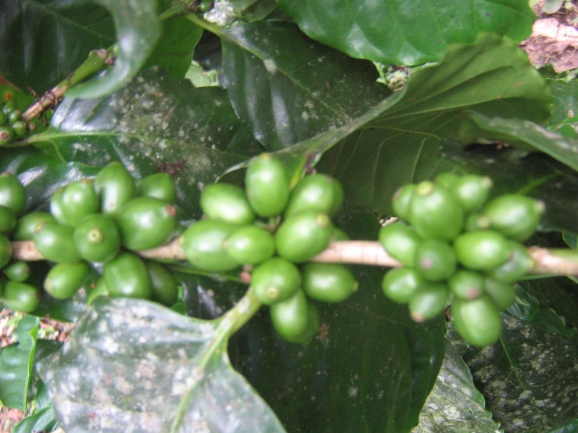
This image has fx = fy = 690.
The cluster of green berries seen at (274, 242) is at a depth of 15.9 centimeters.
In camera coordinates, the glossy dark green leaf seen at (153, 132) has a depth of 22.3 centimeters.
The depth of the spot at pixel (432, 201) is 14.5 centimeters.
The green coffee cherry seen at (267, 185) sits 15.7 centimeters from the camera.
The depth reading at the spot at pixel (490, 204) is 15.3 centimeters.
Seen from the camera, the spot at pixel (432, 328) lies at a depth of 24.8 centimeters.
